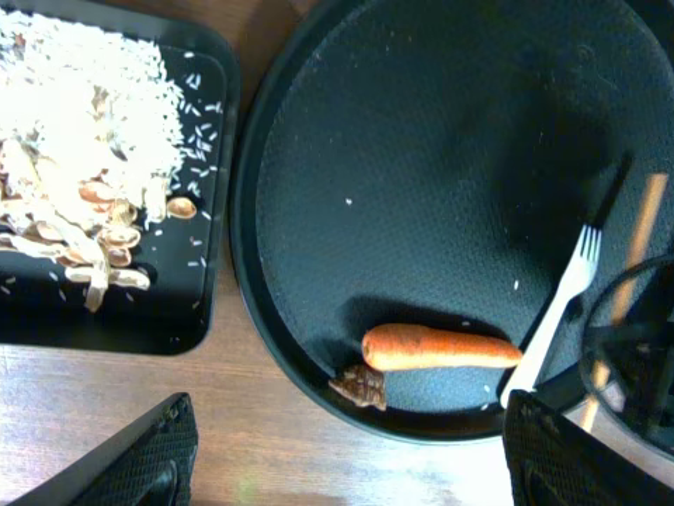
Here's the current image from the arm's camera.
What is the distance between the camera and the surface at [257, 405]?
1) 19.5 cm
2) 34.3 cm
2
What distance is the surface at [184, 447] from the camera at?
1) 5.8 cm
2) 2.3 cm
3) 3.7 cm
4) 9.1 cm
4
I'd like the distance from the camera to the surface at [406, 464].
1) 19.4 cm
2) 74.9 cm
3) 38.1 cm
3
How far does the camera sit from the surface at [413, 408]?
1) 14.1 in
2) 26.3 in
1
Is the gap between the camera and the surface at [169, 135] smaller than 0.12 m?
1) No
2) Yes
1
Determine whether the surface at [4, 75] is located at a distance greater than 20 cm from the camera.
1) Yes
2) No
1
